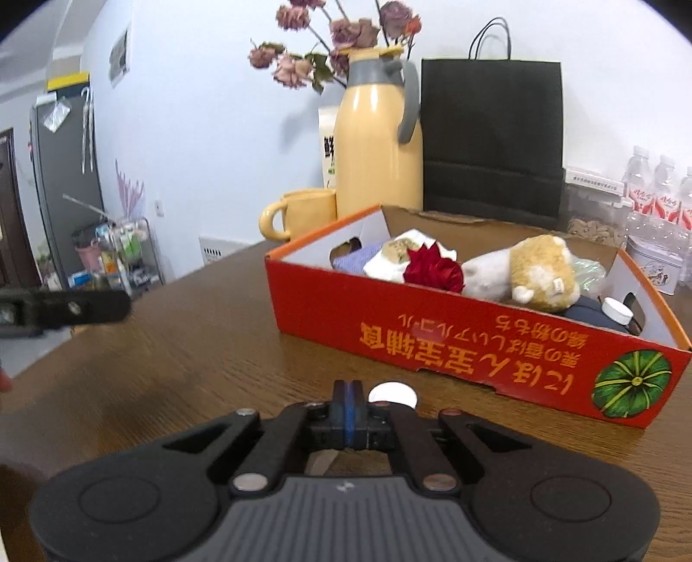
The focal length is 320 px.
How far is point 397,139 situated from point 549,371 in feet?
1.20

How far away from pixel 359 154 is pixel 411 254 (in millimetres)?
262

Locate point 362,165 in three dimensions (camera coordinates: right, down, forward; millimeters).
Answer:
(22, -212, 432)

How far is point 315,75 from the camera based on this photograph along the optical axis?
0.48 meters

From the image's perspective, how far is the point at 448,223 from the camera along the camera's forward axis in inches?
15.23

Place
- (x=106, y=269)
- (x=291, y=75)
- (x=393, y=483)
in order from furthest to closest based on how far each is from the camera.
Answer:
(x=106, y=269) > (x=291, y=75) > (x=393, y=483)

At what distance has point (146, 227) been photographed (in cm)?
147.0

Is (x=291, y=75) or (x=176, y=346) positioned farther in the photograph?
(x=291, y=75)

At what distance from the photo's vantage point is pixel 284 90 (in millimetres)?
720

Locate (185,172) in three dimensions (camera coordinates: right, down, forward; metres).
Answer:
(-0.671, -0.578, 1.124)

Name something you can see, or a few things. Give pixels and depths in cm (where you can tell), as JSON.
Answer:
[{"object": "small white cap", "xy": [392, 394]}, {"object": "white-capped bottle", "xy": [616, 309], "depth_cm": 19.2}, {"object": "red cardboard box", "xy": [433, 342], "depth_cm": 20.8}, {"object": "tan strip", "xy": [322, 463]}, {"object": "red flower", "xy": [433, 270], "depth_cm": 22.5}, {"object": "plush toy", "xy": [536, 270], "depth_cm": 21.0}]

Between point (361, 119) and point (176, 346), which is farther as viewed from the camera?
point (361, 119)

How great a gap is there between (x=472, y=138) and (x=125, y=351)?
1.899 feet

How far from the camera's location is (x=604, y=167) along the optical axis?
0.41 m

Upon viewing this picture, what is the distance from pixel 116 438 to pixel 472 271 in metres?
0.34

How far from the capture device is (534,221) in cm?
44.7

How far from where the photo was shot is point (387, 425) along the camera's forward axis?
0.09m

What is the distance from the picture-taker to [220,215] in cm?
109.9
